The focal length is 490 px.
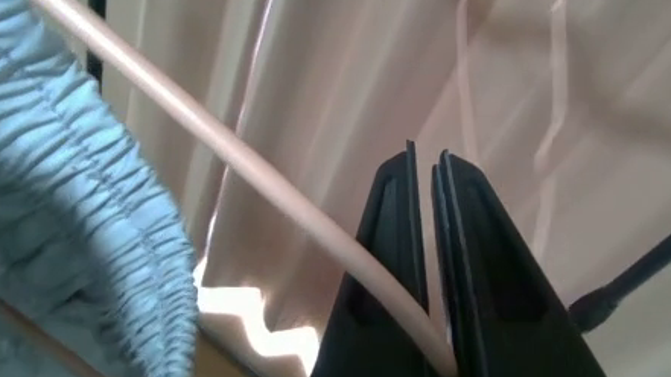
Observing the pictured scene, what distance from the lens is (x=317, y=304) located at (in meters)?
1.040

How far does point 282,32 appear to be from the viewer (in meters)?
0.702

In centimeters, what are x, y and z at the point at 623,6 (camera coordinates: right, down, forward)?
(30.2, -19.1, 48.3)

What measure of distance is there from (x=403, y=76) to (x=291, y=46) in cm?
17.0

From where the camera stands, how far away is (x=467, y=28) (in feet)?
1.884

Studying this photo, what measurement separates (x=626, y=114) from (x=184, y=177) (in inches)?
30.78

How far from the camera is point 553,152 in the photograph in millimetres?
613

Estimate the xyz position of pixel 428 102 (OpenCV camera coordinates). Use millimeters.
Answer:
(128, -116, 660)

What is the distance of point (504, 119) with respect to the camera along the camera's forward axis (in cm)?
62.0

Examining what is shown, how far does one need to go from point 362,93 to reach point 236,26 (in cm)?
20.4

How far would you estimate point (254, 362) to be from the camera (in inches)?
42.78

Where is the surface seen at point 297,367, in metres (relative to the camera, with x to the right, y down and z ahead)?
(-0.078, 0.392, 1.088)

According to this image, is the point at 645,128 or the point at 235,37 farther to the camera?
the point at 235,37

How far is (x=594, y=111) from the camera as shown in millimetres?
558

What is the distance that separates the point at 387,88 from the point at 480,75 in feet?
0.437

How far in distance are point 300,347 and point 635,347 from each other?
2.244 feet

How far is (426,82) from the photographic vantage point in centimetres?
64.4

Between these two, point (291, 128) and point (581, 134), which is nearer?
point (581, 134)

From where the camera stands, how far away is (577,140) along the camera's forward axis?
58.7 centimetres

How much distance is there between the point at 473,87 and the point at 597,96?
0.148 meters
